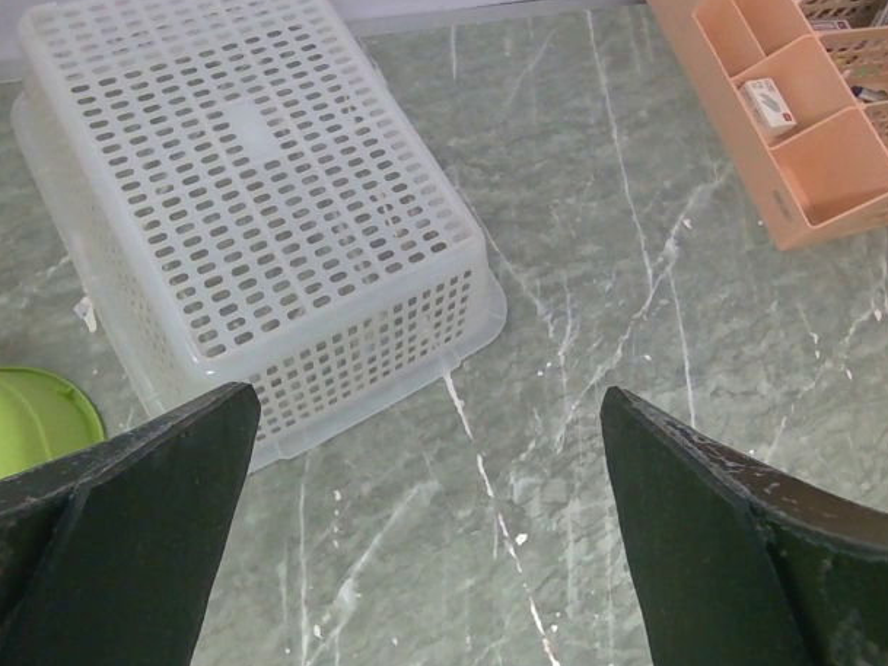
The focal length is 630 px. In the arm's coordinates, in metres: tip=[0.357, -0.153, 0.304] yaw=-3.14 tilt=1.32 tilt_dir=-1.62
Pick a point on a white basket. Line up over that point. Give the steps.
White basket: at (260, 190)
Spot straight below the gripper: (354, 531)
Gap right in the picture ≈ -0.077 m
Gap up in the picture ≈ 0.182 m
Picture right, in the arm's axes = (cos(yaw), sin(yaw)) = (cos(-3.14), sin(-3.14)) = (-1.000, -0.002)
Picture up, in the arm's axes = (-sin(yaw), cos(yaw)) = (0.002, -1.000)
Move = gap right * picture right + gap up * picture up = -0.077 * (-1.000, -0.002) + 0.182 * (0.002, -1.000) = (0.077, -0.182) m
Goal = tip + move = (0.357, -0.153) + (0.077, -0.182) = (0.434, -0.335) m
Length of the move = sqrt(0.077^2 + (-0.182)^2) = 0.198 m
Lined up before moving (within 0.02 m)? 0.198 >= 0.02, so no
